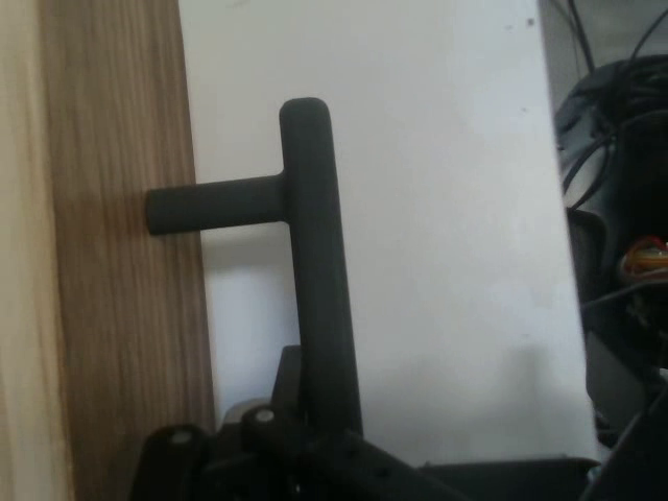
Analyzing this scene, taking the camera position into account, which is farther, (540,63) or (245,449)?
(540,63)

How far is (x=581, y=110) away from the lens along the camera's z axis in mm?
650

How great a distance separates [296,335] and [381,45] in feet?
0.395

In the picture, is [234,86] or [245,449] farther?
[234,86]

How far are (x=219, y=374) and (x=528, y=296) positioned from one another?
0.403ft

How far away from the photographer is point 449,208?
0.808ft

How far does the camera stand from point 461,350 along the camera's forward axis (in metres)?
0.241

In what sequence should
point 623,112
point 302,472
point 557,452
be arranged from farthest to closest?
point 623,112 > point 557,452 > point 302,472

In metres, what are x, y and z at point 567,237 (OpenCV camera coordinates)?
(0.089, -0.005, 0.243)

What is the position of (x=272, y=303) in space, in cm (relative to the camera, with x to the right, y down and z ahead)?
(-2.4, 2.1, 24.8)

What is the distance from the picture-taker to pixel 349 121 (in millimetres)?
252

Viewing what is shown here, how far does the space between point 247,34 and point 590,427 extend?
202 millimetres

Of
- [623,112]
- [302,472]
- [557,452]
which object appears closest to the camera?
[302,472]

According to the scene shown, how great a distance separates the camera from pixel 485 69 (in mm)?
250

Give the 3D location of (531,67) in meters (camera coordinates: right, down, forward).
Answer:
(0.077, -0.072, 0.249)

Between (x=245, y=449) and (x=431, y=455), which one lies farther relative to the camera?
(x=431, y=455)

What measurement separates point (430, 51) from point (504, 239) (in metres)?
0.080

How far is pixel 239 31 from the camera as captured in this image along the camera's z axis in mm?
258

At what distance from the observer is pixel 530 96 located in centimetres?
24.8

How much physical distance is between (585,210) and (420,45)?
0.450 meters

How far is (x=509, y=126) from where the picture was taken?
0.812 ft

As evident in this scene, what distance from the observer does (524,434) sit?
23.7 centimetres

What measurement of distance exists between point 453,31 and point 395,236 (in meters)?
0.085
